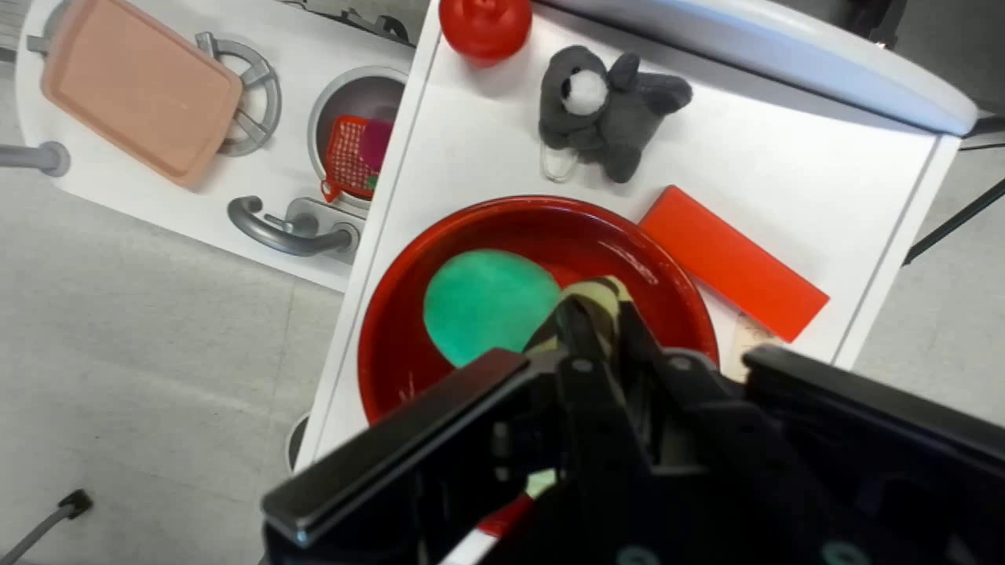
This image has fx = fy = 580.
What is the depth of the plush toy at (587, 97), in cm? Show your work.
Actual size ~ 5.6 cm
Edges: (544, 74), (654, 133)
Apparent size = sqrt((654 - 544)**2 + (133 - 74)**2) = 125 px
Distance from the camera = focal length * actual size / apparent size = 580 * 5.6 / 125 = 26.0 cm
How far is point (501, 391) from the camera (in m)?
0.115
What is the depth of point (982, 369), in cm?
109.2
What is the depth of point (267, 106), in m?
0.674
